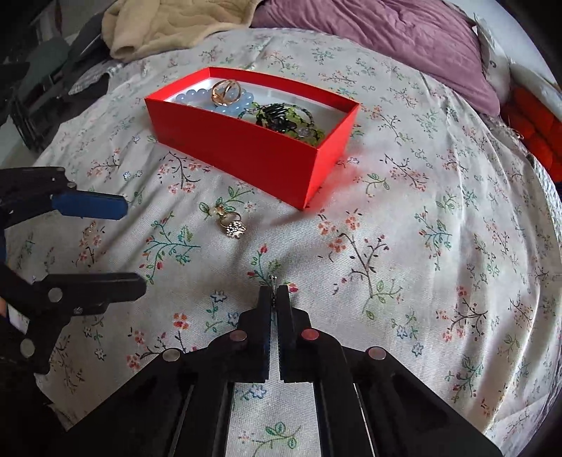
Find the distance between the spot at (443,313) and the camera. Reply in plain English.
It's about 12.1 centimeters away.

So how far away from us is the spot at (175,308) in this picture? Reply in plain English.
About 12.1 centimeters from the camera.

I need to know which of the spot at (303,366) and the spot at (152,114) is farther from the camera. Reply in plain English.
The spot at (152,114) is the more distant one.

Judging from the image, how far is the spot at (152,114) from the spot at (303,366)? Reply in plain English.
Around 23.4 centimeters, point to point.

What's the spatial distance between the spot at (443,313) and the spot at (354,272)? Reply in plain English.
I'd say 8.6 centimeters.

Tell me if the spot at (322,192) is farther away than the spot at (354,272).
yes

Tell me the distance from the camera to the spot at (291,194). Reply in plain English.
15.1 centimeters, roughly.

